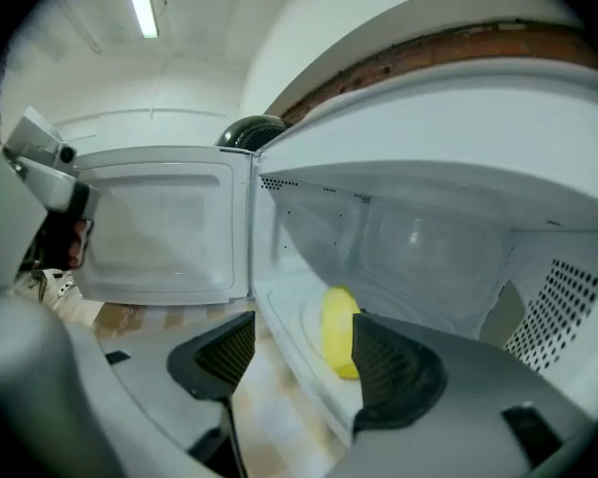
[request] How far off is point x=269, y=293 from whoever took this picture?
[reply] Somewhere near 254 mm.
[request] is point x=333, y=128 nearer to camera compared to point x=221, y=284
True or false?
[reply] true
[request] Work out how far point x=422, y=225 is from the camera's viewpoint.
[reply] It's 248 mm away.
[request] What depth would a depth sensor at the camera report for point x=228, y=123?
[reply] I'd estimate 2012 mm.
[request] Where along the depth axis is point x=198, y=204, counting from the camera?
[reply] 196 mm or so.
